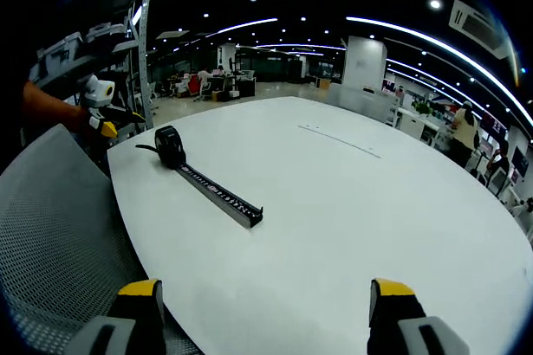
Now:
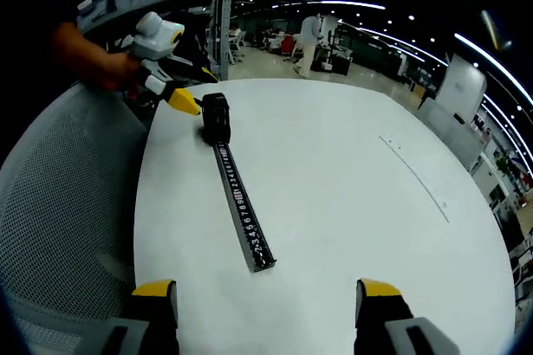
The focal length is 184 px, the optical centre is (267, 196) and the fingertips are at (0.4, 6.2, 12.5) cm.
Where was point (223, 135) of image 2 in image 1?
[180, 159]
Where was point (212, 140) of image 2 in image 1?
[172, 164]
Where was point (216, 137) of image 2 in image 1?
[175, 160]
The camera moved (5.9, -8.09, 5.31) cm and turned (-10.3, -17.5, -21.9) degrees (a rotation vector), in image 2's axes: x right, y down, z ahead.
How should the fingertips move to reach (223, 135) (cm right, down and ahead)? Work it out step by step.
Match in image 1: (180, 159)
Lens distortion: too large to triangulate
Depth by eye ≈ 30.7 cm
Right of the camera ≈ -7.9 cm
Down from the camera ≈ -10.9 cm
From the fingertips = (right, down, depth) − fingertips = (-7.9, -10.9, 30.7) − (0.4, 6.2, 12.5) = (-8.3, -17.1, 18.2) cm
Would the fingertips close on that exact spot? no
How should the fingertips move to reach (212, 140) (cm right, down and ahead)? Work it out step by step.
Match in image 1: (172, 164)
Lens distortion: too large to triangulate
Depth by eye ≈ 31.0 cm
Right of the camera ≈ -9.9 cm
Down from the camera ≈ -10.2 cm
From the fingertips = (right, down, depth) − fingertips = (-9.9, -10.2, 31.0) − (0.4, 6.2, 12.5) = (-10.3, -16.4, 18.5) cm
Would the fingertips close on that exact spot? no
